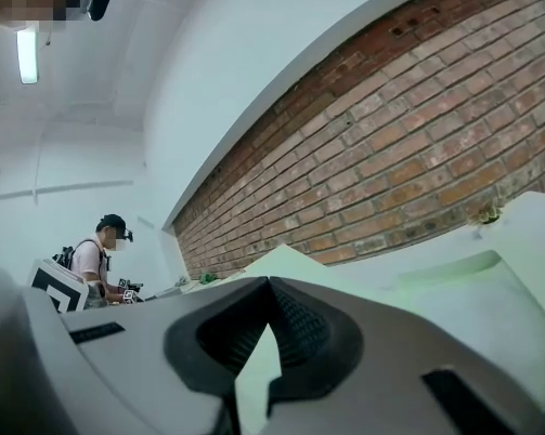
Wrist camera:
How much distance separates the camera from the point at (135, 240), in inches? roughly 61.1 inches
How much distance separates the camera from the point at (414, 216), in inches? roughly 15.7 inches
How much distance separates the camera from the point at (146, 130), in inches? roughly 67.3 inches
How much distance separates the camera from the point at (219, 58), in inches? roughly 22.7 inches
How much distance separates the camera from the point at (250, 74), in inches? roughly 19.2 inches
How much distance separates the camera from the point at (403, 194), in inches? roughly 16.0 inches
